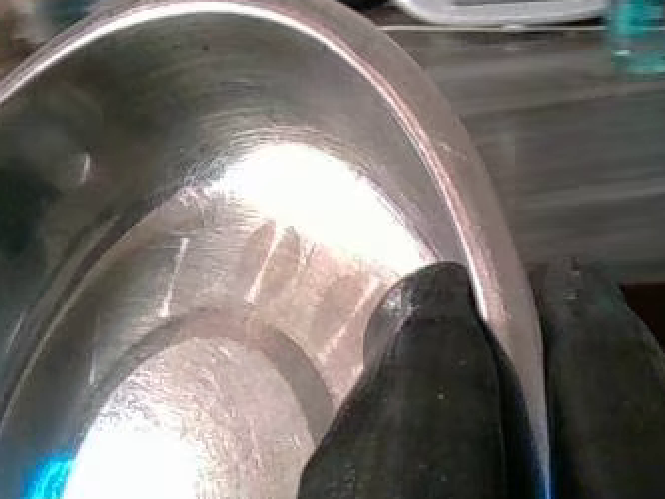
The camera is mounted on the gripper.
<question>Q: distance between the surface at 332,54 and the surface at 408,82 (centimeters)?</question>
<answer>That's roughly 1.5cm.</answer>
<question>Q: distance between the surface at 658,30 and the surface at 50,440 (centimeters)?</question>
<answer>That's roughly 50.9cm.</answer>
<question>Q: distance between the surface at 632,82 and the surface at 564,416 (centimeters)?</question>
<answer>That's roughly 57.4cm.</answer>
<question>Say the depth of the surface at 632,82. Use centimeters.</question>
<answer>Depth: 58.6cm.</answer>
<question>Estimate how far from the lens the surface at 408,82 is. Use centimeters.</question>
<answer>Looks like 10.2cm.</answer>
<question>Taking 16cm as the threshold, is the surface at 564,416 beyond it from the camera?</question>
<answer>no</answer>
